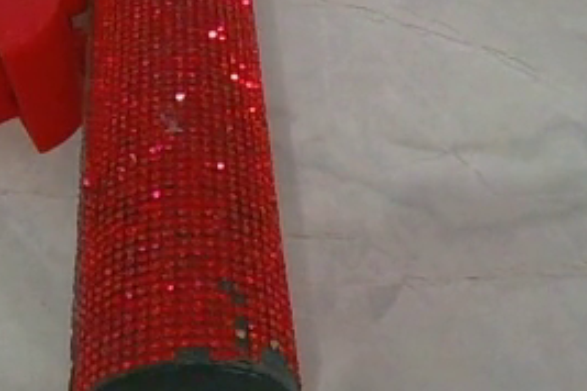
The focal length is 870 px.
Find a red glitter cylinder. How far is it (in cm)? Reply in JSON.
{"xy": [183, 321], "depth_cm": 14.0}
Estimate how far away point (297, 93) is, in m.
0.227
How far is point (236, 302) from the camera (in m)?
0.145
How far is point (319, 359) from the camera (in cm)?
17.7
